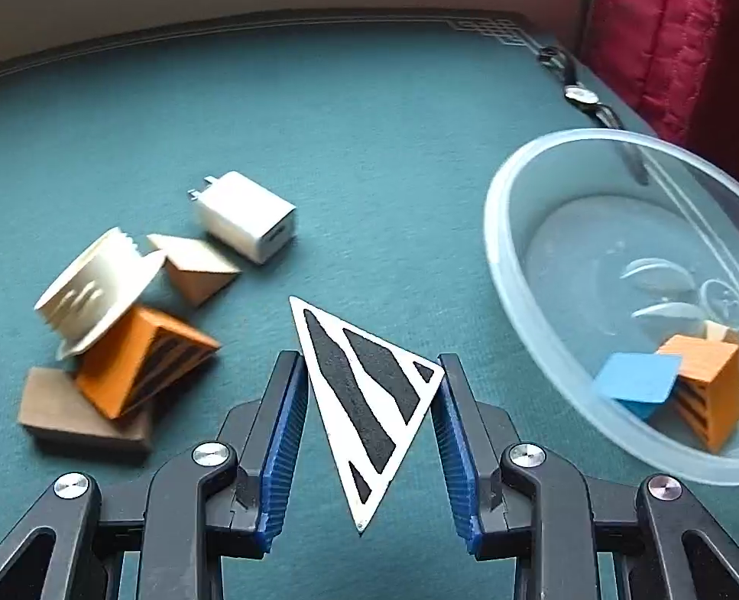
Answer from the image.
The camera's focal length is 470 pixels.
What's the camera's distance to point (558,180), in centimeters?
25.9

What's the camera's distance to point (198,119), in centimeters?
29.6

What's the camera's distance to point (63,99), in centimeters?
30.9

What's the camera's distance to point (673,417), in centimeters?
18.3

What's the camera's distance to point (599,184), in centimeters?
27.4

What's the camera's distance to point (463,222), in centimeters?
25.1

